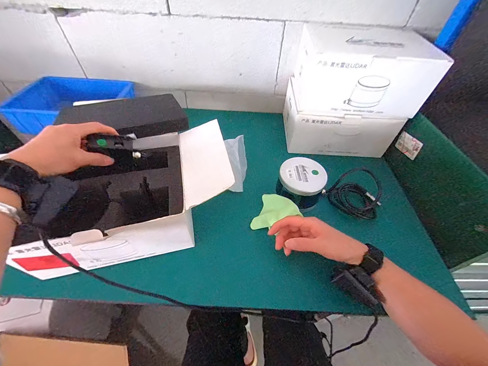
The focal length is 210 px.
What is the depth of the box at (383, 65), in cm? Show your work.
Edge pixels: (294, 66), (444, 75)
True size: about 36.0 cm
Apparent size = sqrt((444 - 294)^2 + (75 - 66)^2) = 150 px
Distance from the camera = focal length * true size / apparent size = 210 * 36.0 / 150 = 50.4 cm
